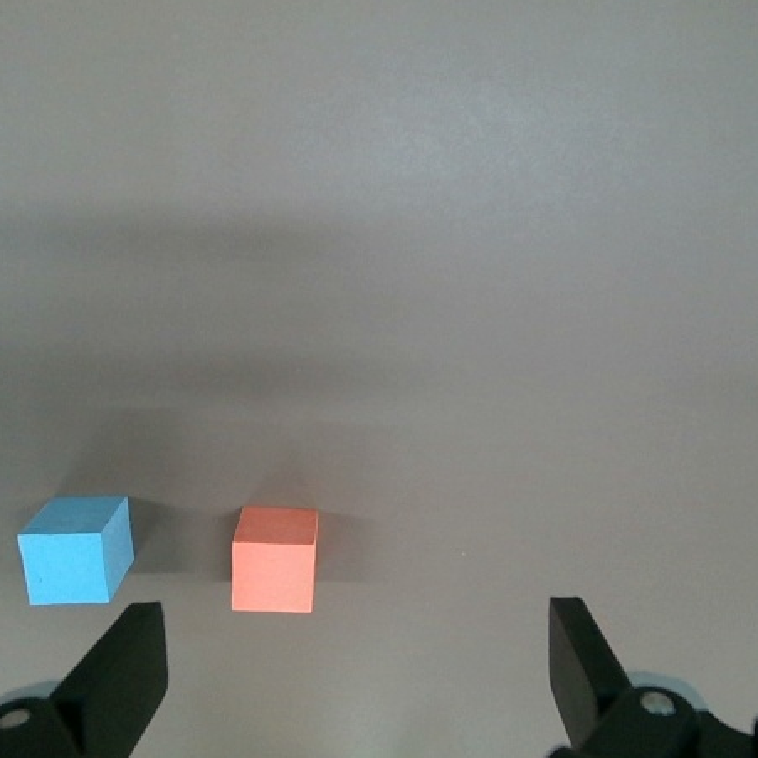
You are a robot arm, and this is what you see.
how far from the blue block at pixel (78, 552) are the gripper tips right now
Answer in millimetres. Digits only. 388
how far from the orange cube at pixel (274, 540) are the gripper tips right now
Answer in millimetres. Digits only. 345
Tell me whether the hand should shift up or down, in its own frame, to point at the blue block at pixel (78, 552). down
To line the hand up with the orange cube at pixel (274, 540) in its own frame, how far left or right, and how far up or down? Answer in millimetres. left 81, then down 103
